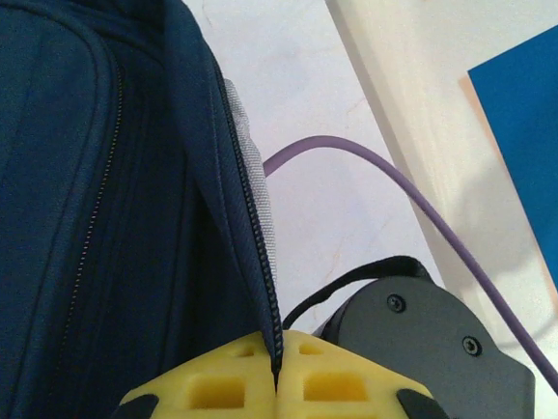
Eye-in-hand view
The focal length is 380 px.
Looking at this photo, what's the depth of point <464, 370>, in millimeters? 115 millimeters.
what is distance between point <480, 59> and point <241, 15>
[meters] 0.325 meters.
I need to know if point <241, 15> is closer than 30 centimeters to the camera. No.
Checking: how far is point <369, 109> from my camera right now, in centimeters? 57.9 centimeters.
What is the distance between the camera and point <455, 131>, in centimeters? 56.5 centimeters.
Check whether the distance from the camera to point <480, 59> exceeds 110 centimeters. No.
